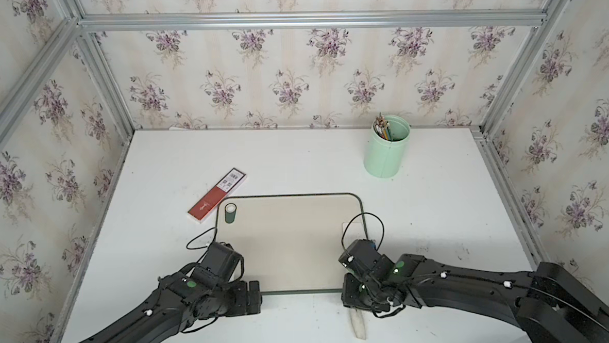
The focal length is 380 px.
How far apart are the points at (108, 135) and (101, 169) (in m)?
0.111
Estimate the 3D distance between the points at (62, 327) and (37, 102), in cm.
52.0
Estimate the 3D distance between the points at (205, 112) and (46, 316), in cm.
68.9
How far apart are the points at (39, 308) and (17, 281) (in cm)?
10.6
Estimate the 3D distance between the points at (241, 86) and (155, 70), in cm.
25.6
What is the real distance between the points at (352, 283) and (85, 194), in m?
0.748
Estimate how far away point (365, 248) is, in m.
0.697
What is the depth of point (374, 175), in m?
1.107
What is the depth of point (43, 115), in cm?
86.3
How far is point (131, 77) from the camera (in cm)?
112.8
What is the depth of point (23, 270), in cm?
79.3
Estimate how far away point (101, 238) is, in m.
0.989
